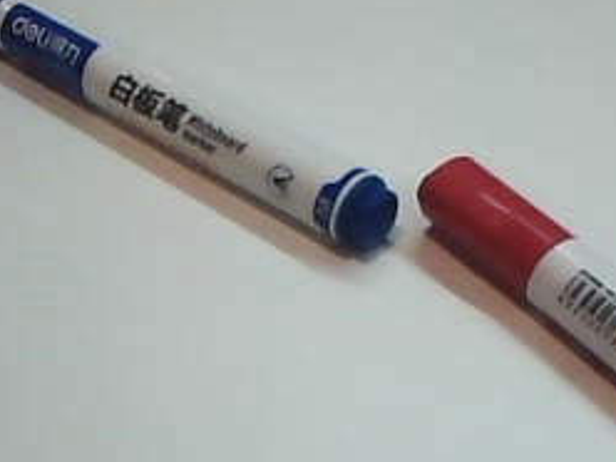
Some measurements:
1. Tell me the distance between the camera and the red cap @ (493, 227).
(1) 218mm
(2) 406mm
(1)
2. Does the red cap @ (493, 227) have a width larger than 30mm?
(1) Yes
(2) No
(2)
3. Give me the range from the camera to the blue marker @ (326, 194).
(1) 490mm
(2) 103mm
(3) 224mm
(3)
